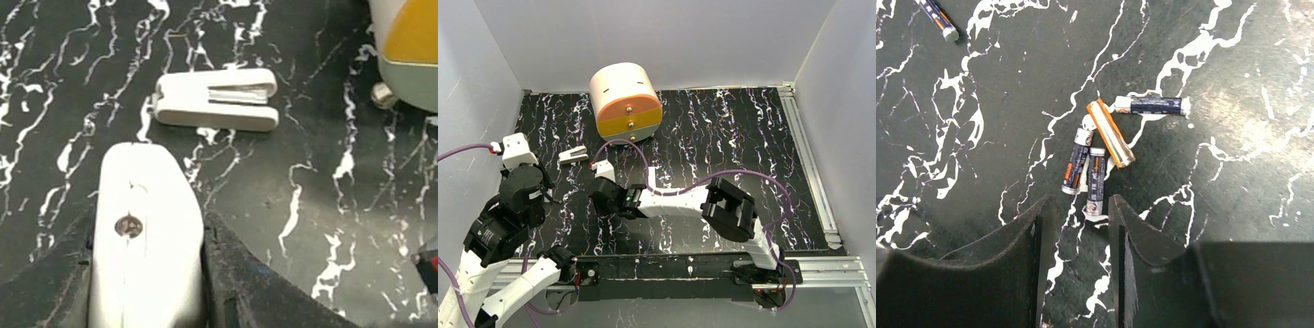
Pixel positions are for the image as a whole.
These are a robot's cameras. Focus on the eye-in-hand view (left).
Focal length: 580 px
Question: How far back from the lens is the remote control near (140, 206)?
Answer: It's roughly 11.5 cm from the lens.

Question: Is distance camera to the surface at (338, 305) smaller than 19 cm?
Answer: No

Question: Distance between the remote control near (140, 206) and the surface at (382, 241) please
Answer: About 40.8 cm.

Question: How far back from the lens is the surface at (122, 55)?
Answer: 54.3 cm, roughly.

